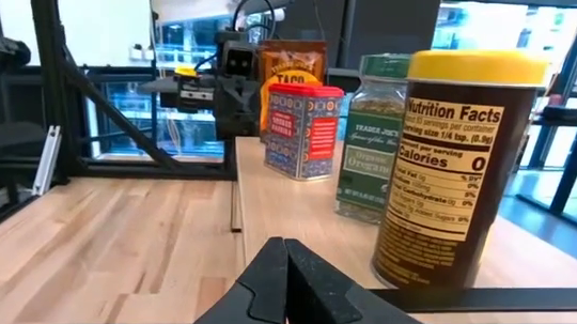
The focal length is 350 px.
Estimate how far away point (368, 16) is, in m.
2.780
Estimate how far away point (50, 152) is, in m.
0.643
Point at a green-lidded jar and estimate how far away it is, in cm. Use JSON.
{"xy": [377, 103], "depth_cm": 21.3}
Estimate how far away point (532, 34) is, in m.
3.745
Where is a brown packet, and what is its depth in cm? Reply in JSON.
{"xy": [292, 58], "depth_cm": 43.8}
